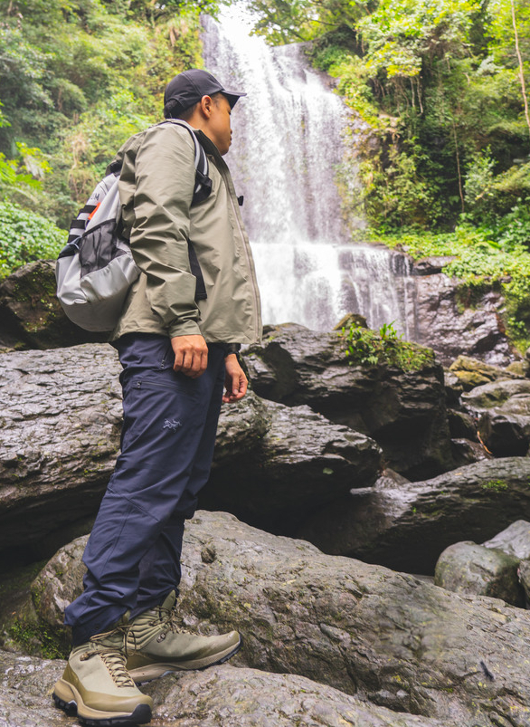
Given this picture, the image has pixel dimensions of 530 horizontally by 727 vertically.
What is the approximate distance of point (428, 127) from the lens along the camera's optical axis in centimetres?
1697

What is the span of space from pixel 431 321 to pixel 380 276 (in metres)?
1.72

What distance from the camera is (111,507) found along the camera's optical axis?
73.6 inches

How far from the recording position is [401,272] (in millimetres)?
14450

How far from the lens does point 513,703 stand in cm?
195

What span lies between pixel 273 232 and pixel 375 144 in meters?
4.28

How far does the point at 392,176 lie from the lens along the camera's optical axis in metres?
17.0

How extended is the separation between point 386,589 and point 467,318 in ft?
40.2

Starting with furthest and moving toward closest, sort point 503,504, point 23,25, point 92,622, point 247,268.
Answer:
point 23,25 → point 503,504 → point 247,268 → point 92,622

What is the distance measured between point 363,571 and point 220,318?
4.81 ft

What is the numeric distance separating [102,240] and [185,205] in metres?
0.34

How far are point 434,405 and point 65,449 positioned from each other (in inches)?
185

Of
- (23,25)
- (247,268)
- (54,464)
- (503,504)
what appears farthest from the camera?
(23,25)

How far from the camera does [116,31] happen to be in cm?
1747

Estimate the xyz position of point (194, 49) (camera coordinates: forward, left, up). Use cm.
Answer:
(1875, 236, 1058)

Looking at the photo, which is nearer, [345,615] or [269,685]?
[269,685]

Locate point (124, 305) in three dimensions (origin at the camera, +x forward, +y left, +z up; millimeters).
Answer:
(2105, 528, 218)

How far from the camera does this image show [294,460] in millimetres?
4589

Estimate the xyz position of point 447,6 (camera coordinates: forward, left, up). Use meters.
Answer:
(14.95, -4.93, 9.63)

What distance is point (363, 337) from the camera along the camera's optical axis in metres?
7.02

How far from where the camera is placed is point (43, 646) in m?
2.67

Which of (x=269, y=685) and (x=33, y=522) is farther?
(x=33, y=522)

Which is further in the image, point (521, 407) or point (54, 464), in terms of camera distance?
point (521, 407)
